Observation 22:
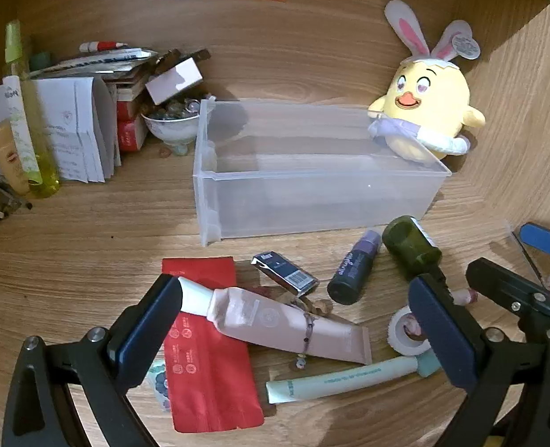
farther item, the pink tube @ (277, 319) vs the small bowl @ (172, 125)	The small bowl.
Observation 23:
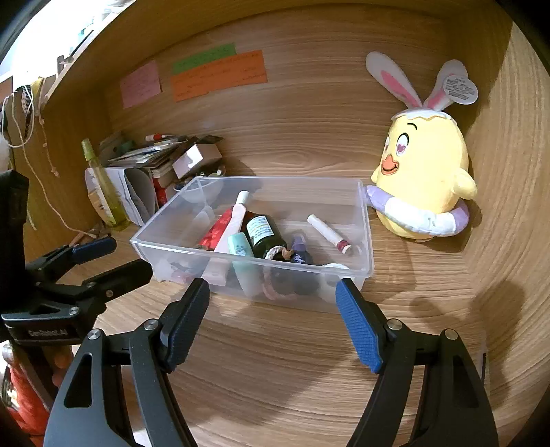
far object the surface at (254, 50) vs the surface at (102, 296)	The surface at (254, 50).
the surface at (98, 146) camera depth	34.4 centimeters.
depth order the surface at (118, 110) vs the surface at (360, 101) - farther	The surface at (118, 110).
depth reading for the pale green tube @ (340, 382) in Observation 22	15.0 centimeters.
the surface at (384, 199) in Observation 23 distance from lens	21.6 centimeters.
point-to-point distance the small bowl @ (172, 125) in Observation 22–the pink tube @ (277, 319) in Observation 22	26.8 centimeters.
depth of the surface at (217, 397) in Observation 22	13.6 centimeters.
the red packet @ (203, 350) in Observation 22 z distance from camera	15.5 centimeters.
